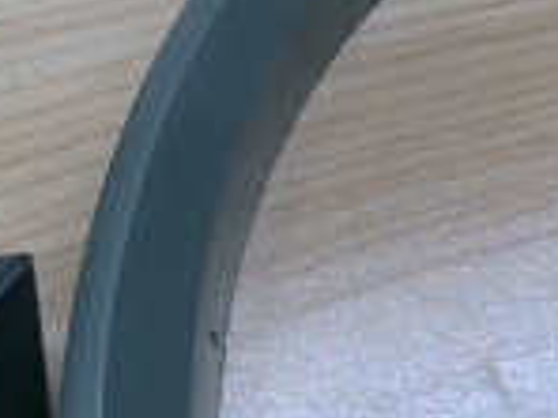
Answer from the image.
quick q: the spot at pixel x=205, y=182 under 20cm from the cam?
Yes.

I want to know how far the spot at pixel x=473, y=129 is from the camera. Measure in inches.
4.8in.

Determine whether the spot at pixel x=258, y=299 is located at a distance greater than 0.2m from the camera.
No.

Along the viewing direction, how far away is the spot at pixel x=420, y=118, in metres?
0.122m.

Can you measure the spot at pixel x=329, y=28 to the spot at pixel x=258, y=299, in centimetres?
3.9cm.

